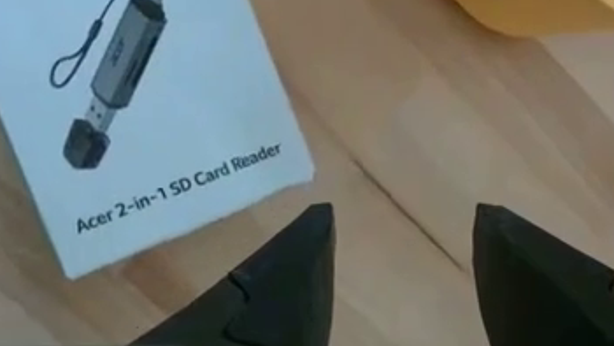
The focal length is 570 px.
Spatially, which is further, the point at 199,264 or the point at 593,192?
the point at 593,192

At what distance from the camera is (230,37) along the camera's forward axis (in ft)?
0.64

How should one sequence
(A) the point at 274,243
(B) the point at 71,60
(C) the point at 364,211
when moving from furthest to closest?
(C) the point at 364,211, (B) the point at 71,60, (A) the point at 274,243

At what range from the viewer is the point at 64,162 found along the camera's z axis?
18.1 cm

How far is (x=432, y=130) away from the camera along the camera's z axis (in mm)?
223

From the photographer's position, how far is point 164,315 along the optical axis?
201 mm

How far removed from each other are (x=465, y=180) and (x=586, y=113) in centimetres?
6.6

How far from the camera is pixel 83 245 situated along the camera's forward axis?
0.18 metres

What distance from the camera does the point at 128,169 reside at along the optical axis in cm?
18.5

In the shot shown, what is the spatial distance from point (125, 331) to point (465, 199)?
13.3 cm

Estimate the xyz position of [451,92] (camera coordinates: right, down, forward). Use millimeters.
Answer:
(58, -33, 225)

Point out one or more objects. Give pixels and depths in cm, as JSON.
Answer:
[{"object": "white SD card reader packet", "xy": [107, 60], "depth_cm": 18.5}]

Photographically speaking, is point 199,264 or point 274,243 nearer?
point 274,243

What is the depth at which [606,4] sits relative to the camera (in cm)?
15.0

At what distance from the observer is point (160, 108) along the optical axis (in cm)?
18.8

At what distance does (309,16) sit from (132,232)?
9.9 centimetres

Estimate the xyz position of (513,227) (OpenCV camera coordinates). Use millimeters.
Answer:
(34, 9, 92)

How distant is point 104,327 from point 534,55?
0.19 m
